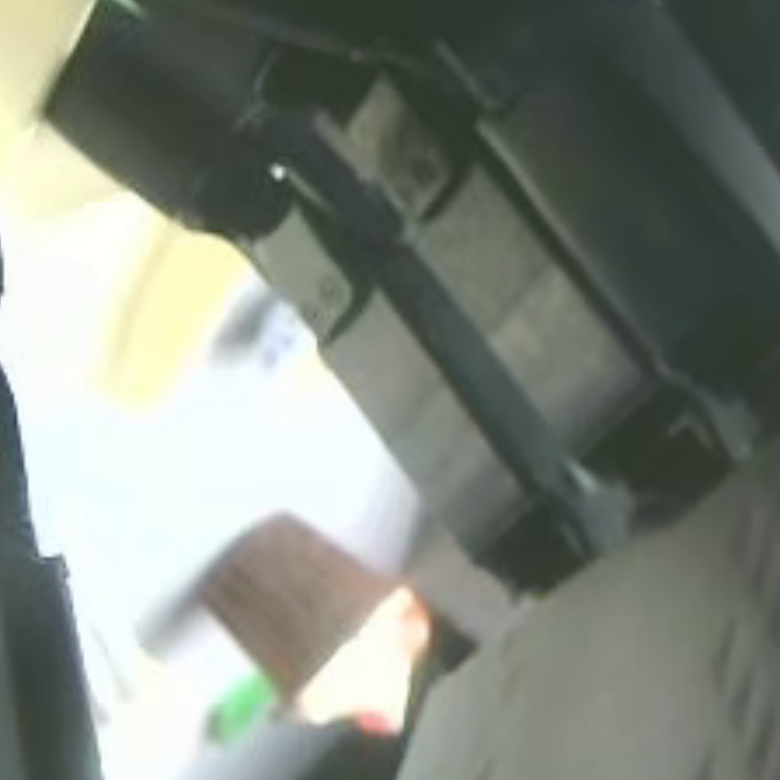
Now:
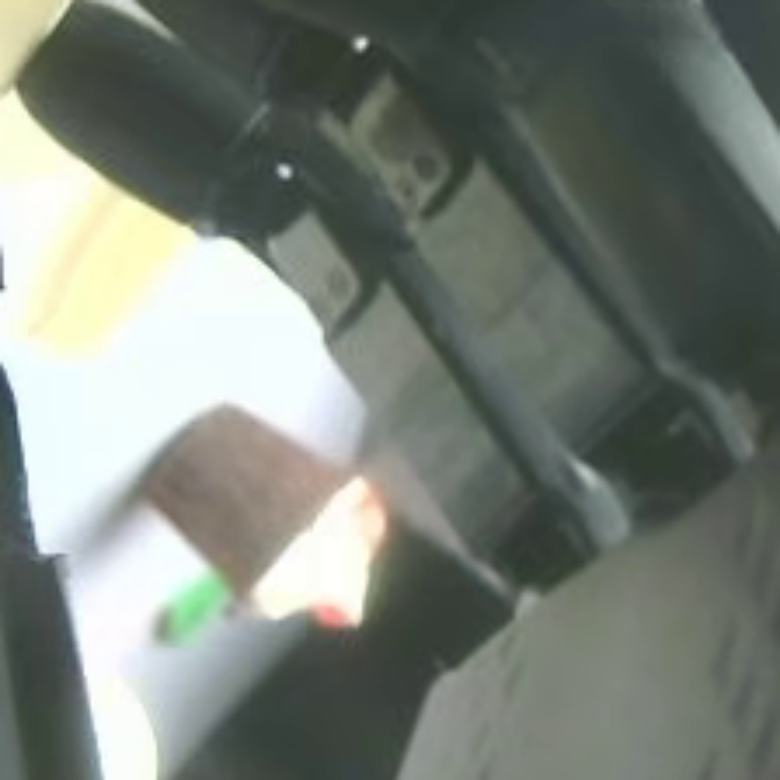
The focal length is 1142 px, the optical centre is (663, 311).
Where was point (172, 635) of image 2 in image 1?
[221, 735]
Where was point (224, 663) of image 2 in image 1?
[269, 764]
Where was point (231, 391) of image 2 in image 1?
[288, 500]
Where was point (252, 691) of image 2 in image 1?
out of view
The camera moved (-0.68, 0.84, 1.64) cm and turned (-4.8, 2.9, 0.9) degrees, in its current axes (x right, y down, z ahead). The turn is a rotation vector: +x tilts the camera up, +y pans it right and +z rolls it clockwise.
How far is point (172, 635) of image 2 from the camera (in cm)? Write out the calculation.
In image 1: (221, 735)
Lens distortion: small
Without the rotation = (221, 735) rotated by (4.8, -2.9, -0.9) degrees = (172, 644)
Parallax in y = 644 - 635 = 9 px, too small to triangulate
Estimated depth ≈ 53.5 cm
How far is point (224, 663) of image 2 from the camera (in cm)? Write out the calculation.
In image 1: (269, 764)
Lens distortion: small
Without the rotation = (269, 764) rotated by (4.8, -2.9, -0.9) degrees = (222, 670)
Parallax in y = 670 - 663 = 7 px, too small to triangulate
Estimated depth ≈ 65.7 cm
